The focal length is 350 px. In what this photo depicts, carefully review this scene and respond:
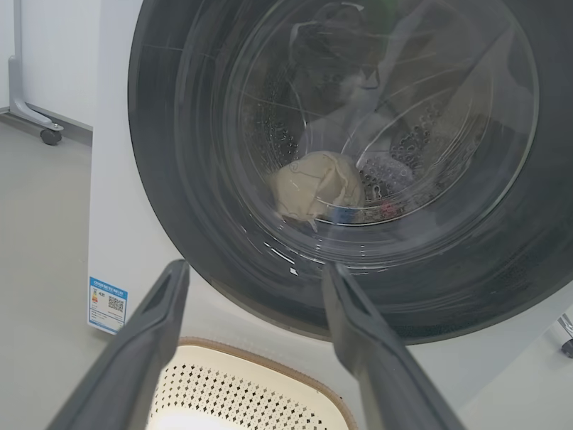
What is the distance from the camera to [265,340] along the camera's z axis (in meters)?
0.50

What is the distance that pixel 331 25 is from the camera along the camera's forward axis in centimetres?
33.7

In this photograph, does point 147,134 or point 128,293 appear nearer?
point 147,134

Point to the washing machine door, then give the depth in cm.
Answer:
(182, 171), 38.2 cm

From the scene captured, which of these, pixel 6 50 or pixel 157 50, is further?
pixel 6 50

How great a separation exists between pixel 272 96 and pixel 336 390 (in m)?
0.43

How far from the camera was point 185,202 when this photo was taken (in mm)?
392

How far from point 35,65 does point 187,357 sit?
1129 millimetres

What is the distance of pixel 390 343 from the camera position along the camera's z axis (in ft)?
0.24

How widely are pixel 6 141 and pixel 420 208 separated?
4.073 feet

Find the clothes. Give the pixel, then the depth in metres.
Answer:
(317, 183), 0.458 metres

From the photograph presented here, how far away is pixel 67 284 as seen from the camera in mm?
653

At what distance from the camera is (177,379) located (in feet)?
1.61

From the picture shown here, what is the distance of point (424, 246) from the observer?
405 mm

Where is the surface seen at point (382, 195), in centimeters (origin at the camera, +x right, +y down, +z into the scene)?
(11.5, -2.4, 43.4)

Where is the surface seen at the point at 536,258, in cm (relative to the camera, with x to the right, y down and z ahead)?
(23.7, 4.1, 34.7)

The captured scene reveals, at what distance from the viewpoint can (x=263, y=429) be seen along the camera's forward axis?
0.52 m

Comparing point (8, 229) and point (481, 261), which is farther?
point (8, 229)

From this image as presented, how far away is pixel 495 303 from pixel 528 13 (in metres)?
0.27
